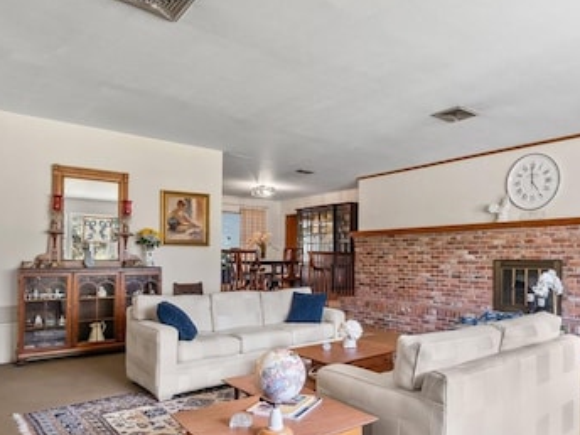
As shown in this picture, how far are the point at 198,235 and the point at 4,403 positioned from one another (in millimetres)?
2862

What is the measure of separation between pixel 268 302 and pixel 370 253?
9.41 feet

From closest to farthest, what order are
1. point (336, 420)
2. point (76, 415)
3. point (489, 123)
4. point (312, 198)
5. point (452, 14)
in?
point (336, 420) → point (452, 14) → point (76, 415) → point (489, 123) → point (312, 198)

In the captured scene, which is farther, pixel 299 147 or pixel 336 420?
pixel 299 147

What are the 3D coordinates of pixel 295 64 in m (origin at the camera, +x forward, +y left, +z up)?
(3.38, -0.08, 1.07)

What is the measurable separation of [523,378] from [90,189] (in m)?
4.98

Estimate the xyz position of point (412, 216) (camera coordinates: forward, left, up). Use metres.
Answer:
(6.47, -1.84, 0.01)

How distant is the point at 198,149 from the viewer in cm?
622

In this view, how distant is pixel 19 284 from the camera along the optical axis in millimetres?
4949

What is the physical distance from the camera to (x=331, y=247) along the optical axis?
9337 mm

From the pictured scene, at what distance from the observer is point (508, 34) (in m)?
2.65

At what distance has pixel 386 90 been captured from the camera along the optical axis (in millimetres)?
3707

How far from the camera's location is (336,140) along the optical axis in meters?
5.39

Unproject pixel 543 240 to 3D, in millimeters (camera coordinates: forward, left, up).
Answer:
(4626, -2868, -247)

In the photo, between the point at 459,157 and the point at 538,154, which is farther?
the point at 459,157

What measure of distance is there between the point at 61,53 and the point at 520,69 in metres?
3.19

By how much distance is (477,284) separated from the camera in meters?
5.31

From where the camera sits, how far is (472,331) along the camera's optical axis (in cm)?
202

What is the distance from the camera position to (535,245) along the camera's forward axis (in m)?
4.70

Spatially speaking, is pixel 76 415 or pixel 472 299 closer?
pixel 76 415

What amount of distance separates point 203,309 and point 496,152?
3.88 m

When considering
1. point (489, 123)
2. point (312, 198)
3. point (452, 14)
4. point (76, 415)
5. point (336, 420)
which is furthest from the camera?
point (312, 198)

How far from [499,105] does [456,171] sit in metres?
2.10
